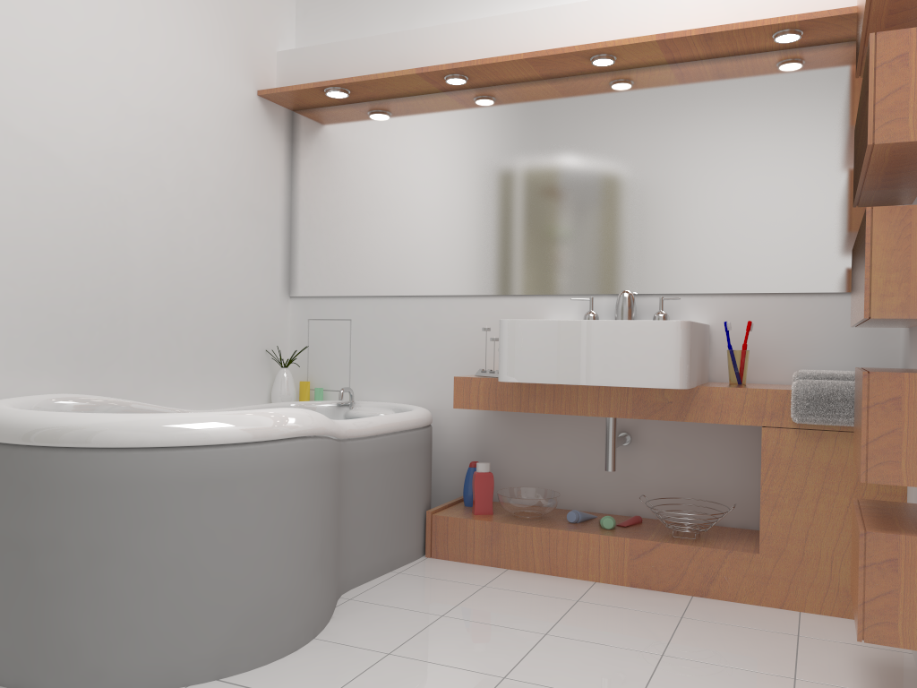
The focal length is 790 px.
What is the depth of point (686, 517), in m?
2.768
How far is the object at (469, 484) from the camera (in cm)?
326.0
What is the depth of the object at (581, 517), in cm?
305.5
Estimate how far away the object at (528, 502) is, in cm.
309.4
